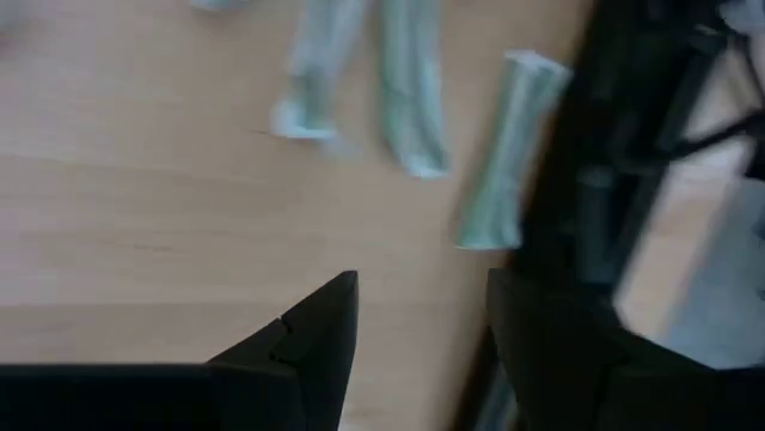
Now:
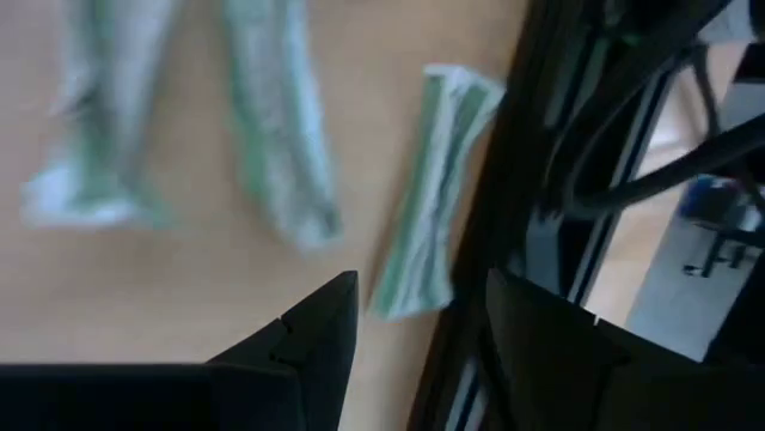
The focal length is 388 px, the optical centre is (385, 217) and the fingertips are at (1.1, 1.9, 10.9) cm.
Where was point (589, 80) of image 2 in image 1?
[638, 65]
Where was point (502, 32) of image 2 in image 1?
[566, 28]
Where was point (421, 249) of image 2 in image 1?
[494, 198]
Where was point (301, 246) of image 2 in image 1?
[416, 176]
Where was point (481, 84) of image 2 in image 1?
[547, 68]
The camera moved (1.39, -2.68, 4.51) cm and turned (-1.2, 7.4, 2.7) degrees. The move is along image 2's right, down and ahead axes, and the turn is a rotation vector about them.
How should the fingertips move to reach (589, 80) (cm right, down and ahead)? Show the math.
Same point in image 1: (638, 65)
Lens distortion: small
Without the rotation = (638, 65) rotated by (1.2, -7.4, -2.7) degrees = (567, 57)
Parallax in y = 57 - 80 = -23 px
Pixels from centre = 57 - 217 = -160 px
Depth = (focal length * move down - pixels from centre * move ahead) / parallax = (388 * (-2.68) - (-160) * 4.51) / (-23) = (-1039.84 - (-721.6)) / (-23) = -318.24 / (-23) = 13.8 cm
Right of the camera = (x - centre x) * depth / focal length = (589 - 385) * 13.8 / 388 = 7.3 cm
Down from the camera = (y - centre y) * depth / focal length = (80 - 217) * 13.8 / 388 = -4.9 cm
Offset = (right, down, depth) - fingertips = (7.3, -4.9, 13.8) - (1.1, 1.9, 10.9) = (6.2, -6.8, 2.9) cm
Between the fingers? no
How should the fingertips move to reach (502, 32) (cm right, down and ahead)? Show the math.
Same point in image 1: (566, 28)
Lens distortion: small, but there's too little parallax to triangulate reliably
Estimated depth: about 12.5 cm
Right of the camera = (x - centre x) * depth / focal length = (502 - 385) * 12.5 / 388 = 3.8 cm
Down from the camera = (y - centre y) * depth / focal length = (32 - 217) * 12.5 / 388 = -6.0 cm
Offset = (right, down, depth) - fingertips = (3.8, -6.0, 12.5) - (1.1, 1.9, 10.9) = (2.7, -7.9, 1.6) cm
Between the fingers? no
